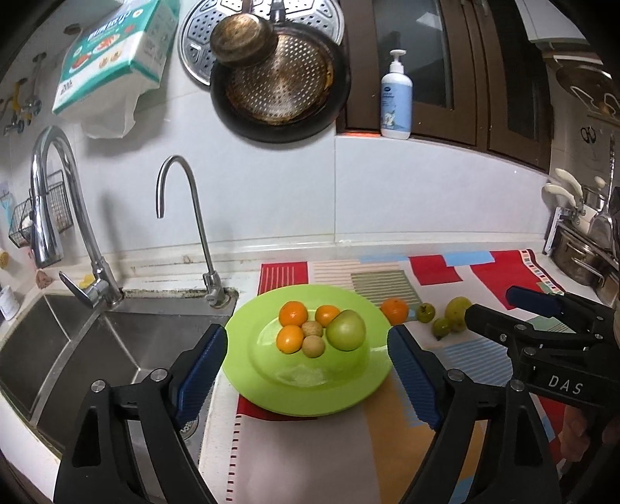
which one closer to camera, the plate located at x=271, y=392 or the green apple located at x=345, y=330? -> plate
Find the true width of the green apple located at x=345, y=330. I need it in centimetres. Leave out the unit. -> 4.9
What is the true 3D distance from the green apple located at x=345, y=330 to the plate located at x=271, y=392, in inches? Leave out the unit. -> 4.3
